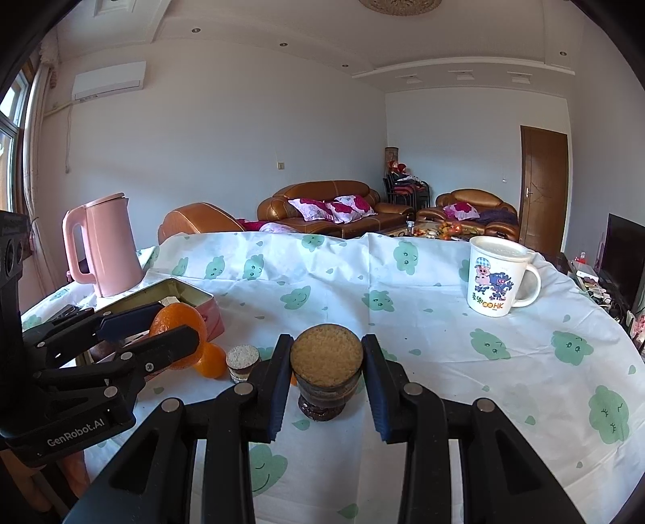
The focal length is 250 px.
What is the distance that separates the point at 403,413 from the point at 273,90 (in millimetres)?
3445

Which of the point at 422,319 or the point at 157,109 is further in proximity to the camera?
the point at 157,109

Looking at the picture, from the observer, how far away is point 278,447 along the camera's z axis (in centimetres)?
15.0

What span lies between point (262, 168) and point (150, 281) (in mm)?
2655

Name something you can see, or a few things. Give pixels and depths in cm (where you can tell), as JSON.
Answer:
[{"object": "little layered cup", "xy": [242, 363], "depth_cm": 20.2}, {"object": "cartoon-printed white mug", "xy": [497, 282], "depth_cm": 26.9}, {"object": "counter", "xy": [443, 323], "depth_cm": 29.0}, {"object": "open pink tin", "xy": [189, 300]}, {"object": "pink kettle", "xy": [107, 246]}]

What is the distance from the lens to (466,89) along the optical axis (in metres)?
2.79

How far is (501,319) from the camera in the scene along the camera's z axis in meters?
0.28

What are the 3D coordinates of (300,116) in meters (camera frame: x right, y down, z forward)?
(-0.345, -2.182, 2.821)

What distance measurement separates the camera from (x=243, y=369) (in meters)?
0.20

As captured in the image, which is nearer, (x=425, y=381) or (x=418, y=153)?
(x=425, y=381)

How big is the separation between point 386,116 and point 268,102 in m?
2.68

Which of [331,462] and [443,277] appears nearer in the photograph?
[331,462]

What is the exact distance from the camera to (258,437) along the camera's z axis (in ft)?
0.21

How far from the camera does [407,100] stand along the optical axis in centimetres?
361.0

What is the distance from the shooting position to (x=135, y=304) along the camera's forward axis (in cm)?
30.0

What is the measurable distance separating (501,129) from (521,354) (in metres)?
4.39

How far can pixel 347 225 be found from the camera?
2623 mm

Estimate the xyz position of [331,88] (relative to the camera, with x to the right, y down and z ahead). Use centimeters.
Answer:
(9.7, -292.3, 300.4)
